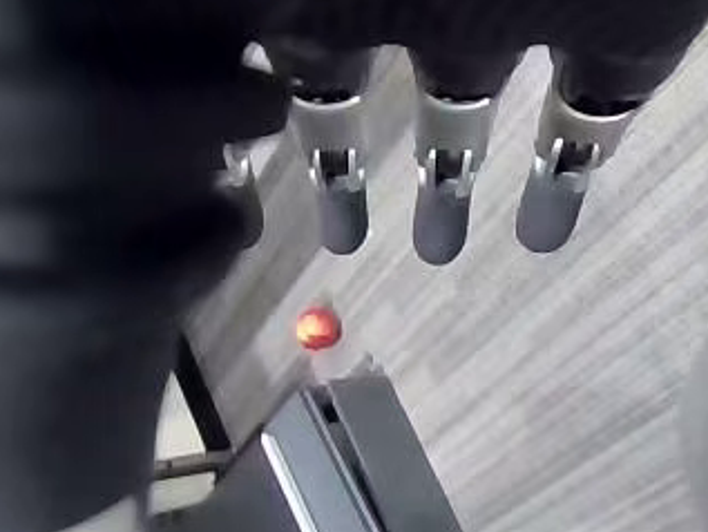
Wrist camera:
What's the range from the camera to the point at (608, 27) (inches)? around 3.6 in
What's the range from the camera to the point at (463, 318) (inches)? around 31.1 in
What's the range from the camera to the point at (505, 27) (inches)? around 3.3 in
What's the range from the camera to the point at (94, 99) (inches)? around 2.1 in
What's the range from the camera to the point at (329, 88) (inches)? around 5.3 in
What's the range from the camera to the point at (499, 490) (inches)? around 29.3 in
